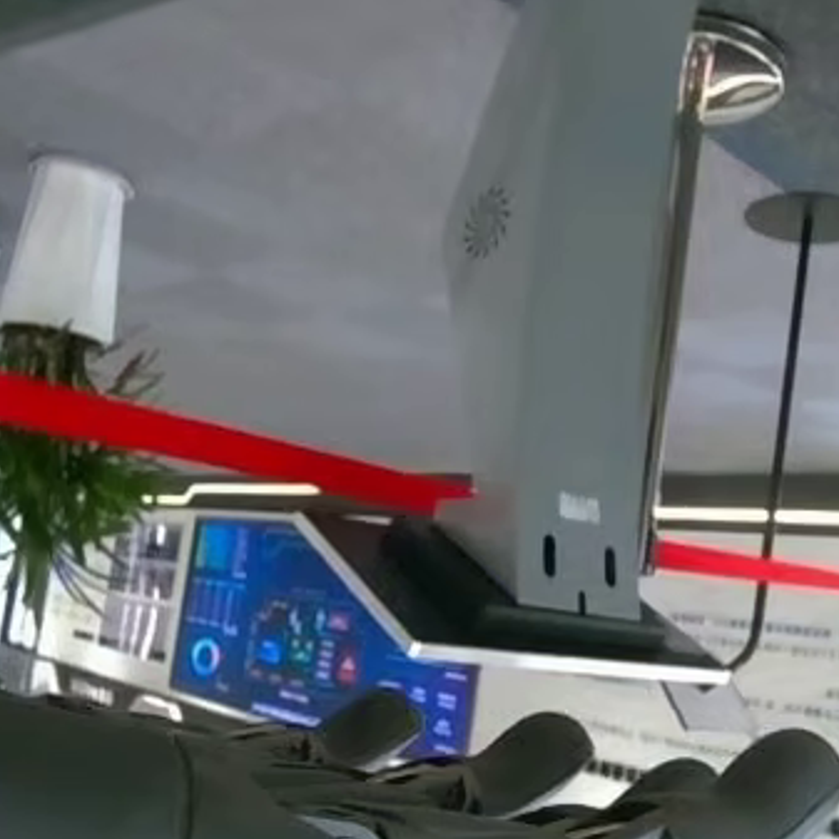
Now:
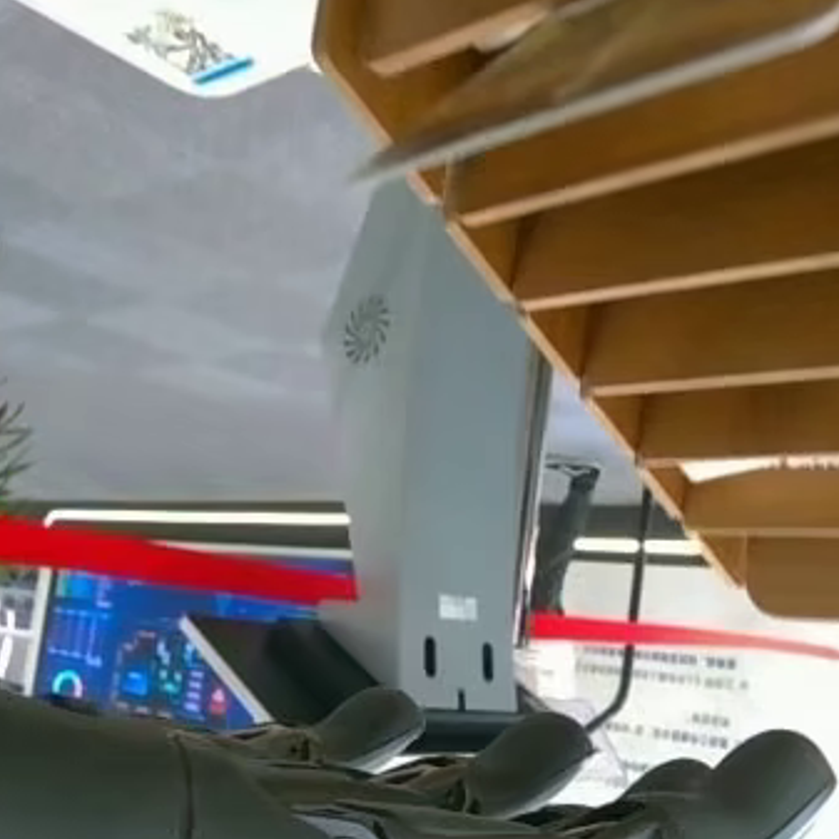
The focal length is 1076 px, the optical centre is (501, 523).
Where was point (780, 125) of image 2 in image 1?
out of view
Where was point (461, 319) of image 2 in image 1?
[586, 208]
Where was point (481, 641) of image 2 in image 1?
[604, 544]
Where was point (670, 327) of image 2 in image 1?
out of view
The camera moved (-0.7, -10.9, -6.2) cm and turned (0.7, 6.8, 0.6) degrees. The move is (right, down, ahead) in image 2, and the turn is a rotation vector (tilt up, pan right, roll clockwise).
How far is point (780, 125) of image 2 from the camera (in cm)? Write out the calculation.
Same point in image 1: out of view, so can't triangulate
Estimated depth ≈ 15.2 cm
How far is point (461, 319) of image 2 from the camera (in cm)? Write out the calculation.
Same point in image 1: (586, 208)
Lens distortion: small
With the camera's turn undone = (586, 208) rotated by (-0.7, -6.8, -0.6) degrees = (455, 223)
Shift in y = 223 - 319 = -96 px
Pixels from centre = 223 - 523 = -300 px
Depth = (focal length × move down - pixels from centre × move ahead) / shift = (1076 × (-10.9) - (-300) × (-6.2)) / (-96) = (-11728.4 - 1860) / (-96) = -13588.4 / (-96) = 141.5 cm
